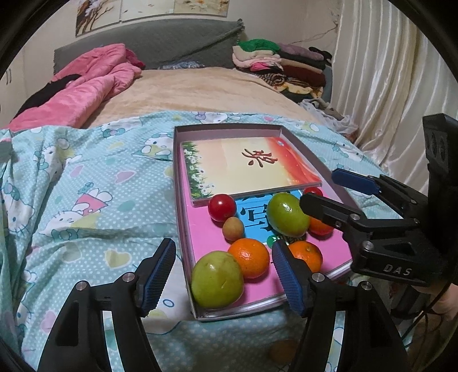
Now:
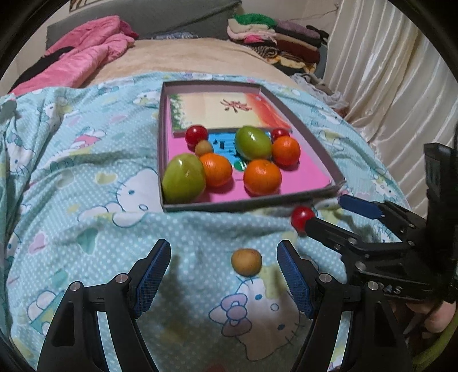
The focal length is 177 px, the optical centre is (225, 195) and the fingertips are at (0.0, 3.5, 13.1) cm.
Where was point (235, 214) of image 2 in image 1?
[275, 313]
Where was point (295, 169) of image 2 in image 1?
[330, 236]
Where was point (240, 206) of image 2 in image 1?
[281, 305]
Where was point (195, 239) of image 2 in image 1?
[234, 345]
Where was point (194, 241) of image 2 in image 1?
[233, 347]
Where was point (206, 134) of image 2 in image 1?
[234, 206]
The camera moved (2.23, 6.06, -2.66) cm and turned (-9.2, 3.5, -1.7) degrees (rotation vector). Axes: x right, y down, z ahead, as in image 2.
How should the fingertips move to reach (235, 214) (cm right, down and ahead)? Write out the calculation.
In image 1: (275, 313)
Lens distortion: too large to triangulate
Depth ≈ 16.1 cm
Right of the camera = (x − centre x) × depth ÷ focal length = (235 − 225) × 16.1 ÷ 177 = 0.9 cm
Down from the camera = (y − centre y) × depth ÷ focal length = (214 − 195) × 16.1 ÷ 177 = 1.7 cm
Offset = (right, down, depth) − fingertips = (0.9, 1.7, 16.1) − (0.0, 3.5, 13.1) = (0.9, -1.8, 3.0) cm
Between the fingers? no
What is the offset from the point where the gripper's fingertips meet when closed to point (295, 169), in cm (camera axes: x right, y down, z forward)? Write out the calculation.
In image 1: (330, 236)
Lens distortion: too large to triangulate
Depth ≈ 23.4 cm
Right of the camera ≈ 10.0 cm
Down from the camera ≈ -3.7 cm
Offset = (right, down, depth) − fingertips = (10.0, -3.7, 23.4) − (0.0, 3.5, 13.1) = (10.0, -7.2, 10.3) cm
Between the fingers? no
